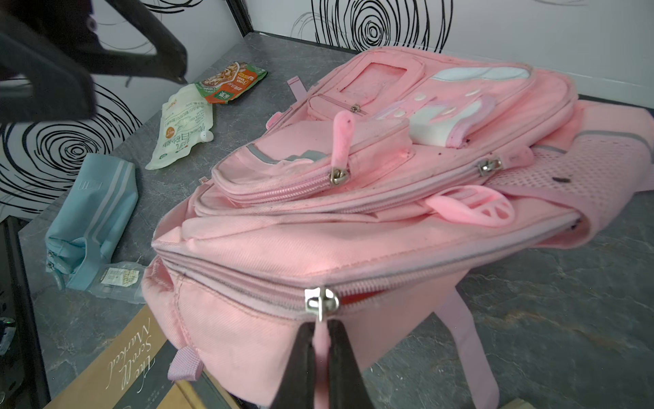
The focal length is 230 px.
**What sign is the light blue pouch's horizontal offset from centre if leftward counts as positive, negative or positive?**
positive

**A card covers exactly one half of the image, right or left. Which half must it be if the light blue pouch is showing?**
right

